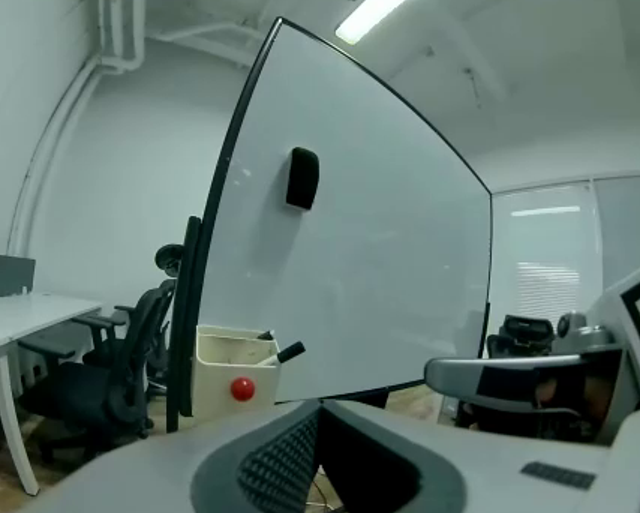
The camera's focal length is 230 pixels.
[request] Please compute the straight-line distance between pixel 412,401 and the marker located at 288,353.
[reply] 2.560 metres.
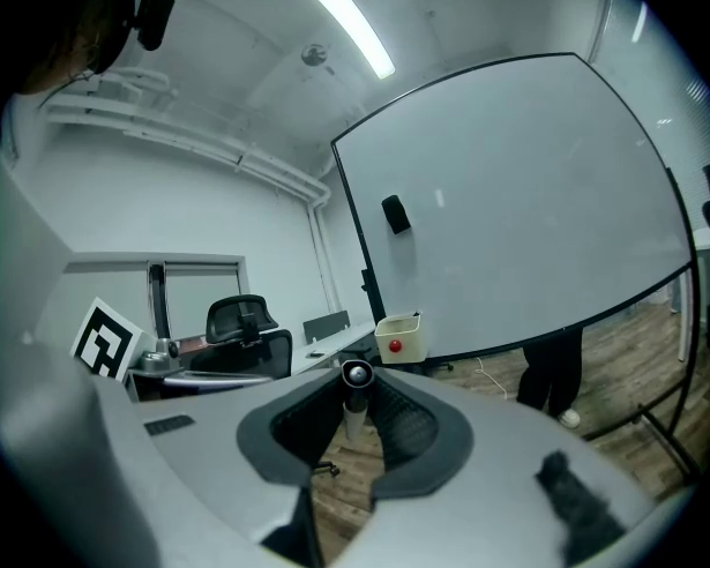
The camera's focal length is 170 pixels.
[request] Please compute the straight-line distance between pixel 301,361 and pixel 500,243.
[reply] 1.302 metres.
